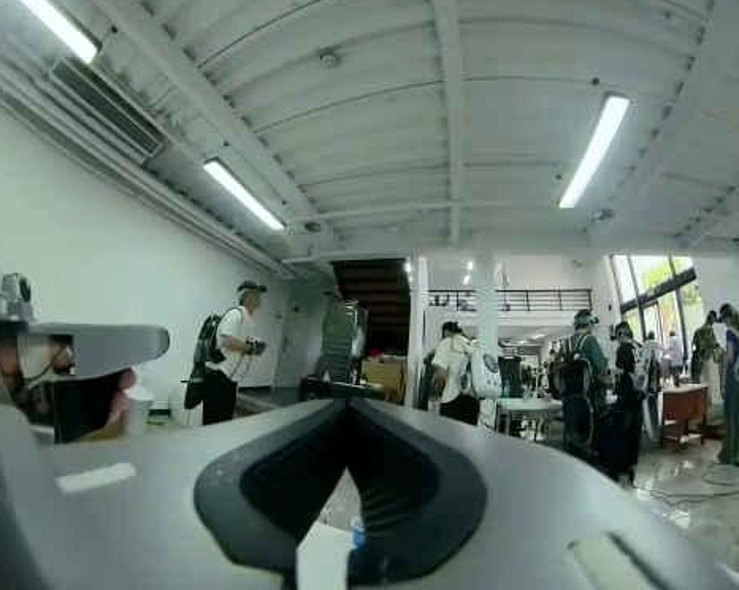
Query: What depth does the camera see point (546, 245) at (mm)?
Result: Its depth is about 2620 mm.
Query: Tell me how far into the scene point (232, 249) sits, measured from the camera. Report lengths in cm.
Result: Roughly 312.1 cm from the viewpoint.
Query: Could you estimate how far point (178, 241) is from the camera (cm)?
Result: Roughly 240.6 cm from the viewpoint.
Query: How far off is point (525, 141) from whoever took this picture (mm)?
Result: Depth: 1524 mm.
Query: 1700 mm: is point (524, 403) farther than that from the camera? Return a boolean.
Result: True
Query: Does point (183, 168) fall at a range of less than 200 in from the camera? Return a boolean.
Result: True
